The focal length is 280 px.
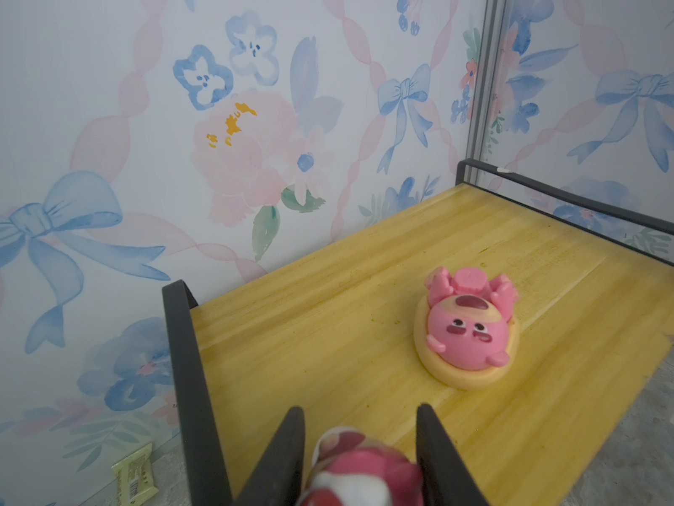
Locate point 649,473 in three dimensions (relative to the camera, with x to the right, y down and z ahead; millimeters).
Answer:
(430, 283, 350)

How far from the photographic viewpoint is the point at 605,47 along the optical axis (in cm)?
47.0

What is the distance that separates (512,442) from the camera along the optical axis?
11.6 cm

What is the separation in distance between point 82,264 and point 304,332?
32.4cm

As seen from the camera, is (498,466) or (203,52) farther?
(203,52)

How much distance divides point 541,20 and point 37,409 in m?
0.988

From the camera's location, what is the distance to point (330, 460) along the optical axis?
69 mm

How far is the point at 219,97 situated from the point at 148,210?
157 mm

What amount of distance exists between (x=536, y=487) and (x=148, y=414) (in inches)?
21.37

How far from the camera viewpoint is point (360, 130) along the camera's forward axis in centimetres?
51.3

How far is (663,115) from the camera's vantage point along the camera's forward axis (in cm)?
44.0

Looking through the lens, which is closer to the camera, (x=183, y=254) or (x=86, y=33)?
(x=86, y=33)

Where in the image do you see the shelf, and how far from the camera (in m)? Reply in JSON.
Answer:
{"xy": [354, 315], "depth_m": 0.184}

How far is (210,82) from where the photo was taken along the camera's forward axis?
359 mm

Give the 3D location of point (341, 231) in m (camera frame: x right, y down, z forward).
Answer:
(0.011, -0.040, 0.575)

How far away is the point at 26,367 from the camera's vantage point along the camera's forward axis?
35.3 centimetres

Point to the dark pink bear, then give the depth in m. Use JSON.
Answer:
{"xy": [362, 473], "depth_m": 0.065}

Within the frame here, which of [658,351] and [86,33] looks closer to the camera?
[658,351]

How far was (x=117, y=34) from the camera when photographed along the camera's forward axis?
30.1cm
